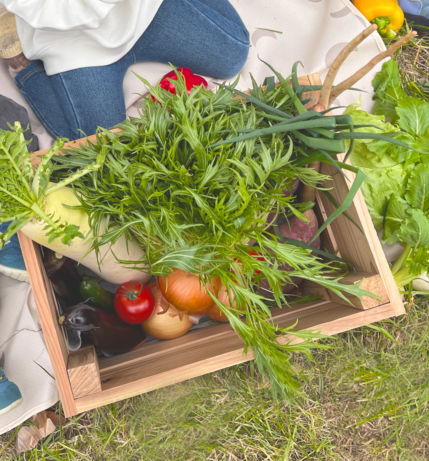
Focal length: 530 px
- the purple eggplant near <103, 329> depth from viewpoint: 786mm
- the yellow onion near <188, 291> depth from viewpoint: 759mm
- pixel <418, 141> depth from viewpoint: 911mm
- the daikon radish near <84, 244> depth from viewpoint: 689mm
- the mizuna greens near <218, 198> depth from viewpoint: 682mm
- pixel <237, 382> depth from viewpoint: 1007mm
